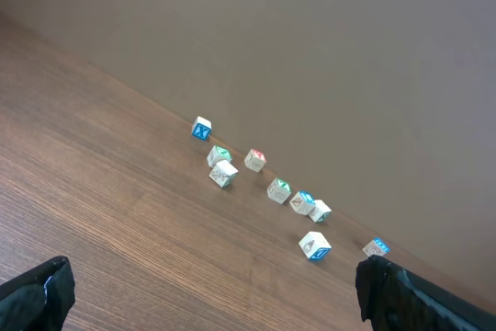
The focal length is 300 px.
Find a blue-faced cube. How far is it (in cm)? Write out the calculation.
Pixel: (314, 244)
Edge pixels: (307, 234), (322, 257)
Span in pixels = sqrt((322 - 307)^2 + (257 - 234)^2) = 27 px
Physical span ≈ 4.1 cm
Distance from the camera = focal length * physical span / span in pixels = 300 * 4.1 / 27 = 45.6 cm
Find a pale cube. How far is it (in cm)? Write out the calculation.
Pixel: (222, 174)
Edge pixels: (215, 166), (231, 181)
Span in pixels = sqrt((231 - 215)^2 + (181 - 166)^2) = 22 px
Physical span ≈ 3.5 cm
Distance from the camera = focal length * physical span / span in pixels = 300 * 3.5 / 22 = 47.7 cm
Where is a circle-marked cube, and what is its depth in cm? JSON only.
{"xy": [302, 202], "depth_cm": 54.6}
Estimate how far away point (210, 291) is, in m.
0.310
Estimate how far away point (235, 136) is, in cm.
63.1
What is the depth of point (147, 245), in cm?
31.5
